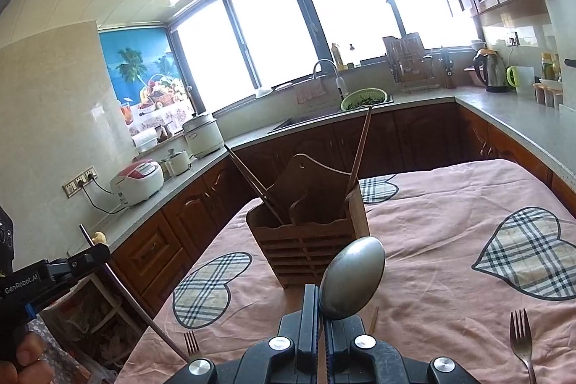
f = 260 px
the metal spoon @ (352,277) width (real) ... 0.8 in.
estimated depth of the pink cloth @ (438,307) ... 10.6 in.
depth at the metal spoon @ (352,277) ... 3.6 in.
